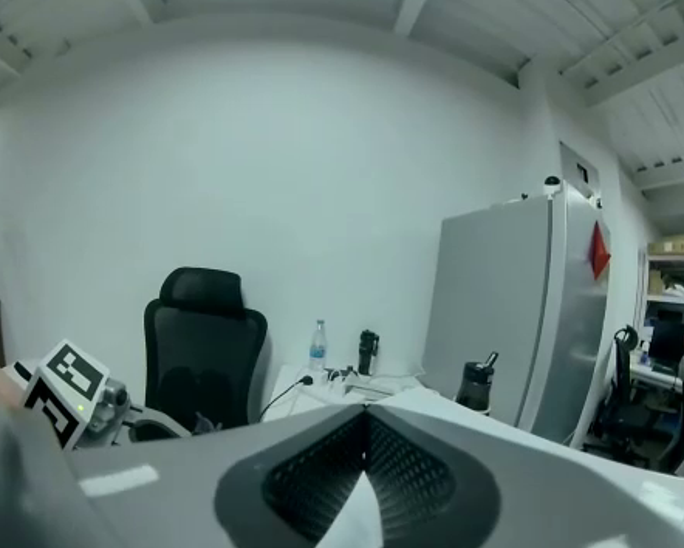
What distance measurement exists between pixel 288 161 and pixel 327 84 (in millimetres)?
487

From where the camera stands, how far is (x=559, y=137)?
0.929 metres

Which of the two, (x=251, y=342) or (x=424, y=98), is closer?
(x=251, y=342)

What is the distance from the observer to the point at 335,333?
40.09 inches

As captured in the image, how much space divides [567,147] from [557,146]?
0.319 ft

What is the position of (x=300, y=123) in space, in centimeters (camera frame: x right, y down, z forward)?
(-20.6, -71.4, 101.4)

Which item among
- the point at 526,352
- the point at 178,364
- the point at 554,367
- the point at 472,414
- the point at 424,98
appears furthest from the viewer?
the point at 424,98

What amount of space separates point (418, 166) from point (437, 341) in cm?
83.8

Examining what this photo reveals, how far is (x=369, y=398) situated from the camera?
2.445ft

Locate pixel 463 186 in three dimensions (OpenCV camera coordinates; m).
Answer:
(0.625, -0.470, 1.090)

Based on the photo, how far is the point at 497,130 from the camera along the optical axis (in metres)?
1.122

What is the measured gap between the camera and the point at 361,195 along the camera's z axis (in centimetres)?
103.8

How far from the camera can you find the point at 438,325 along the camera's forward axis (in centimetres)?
89.7

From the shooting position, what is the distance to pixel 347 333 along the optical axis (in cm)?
102.3

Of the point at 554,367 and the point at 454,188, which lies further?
the point at 454,188

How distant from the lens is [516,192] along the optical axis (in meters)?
1.126

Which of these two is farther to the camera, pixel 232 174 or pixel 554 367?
pixel 232 174

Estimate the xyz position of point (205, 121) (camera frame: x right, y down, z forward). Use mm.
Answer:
(-679, -741, 968)

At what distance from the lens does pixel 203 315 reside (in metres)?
0.875

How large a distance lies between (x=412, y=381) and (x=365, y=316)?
14.32 inches

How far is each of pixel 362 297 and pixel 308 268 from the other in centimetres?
27.1

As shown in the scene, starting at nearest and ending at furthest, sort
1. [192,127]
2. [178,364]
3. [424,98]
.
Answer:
[178,364] → [192,127] → [424,98]

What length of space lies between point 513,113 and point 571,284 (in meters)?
1.396
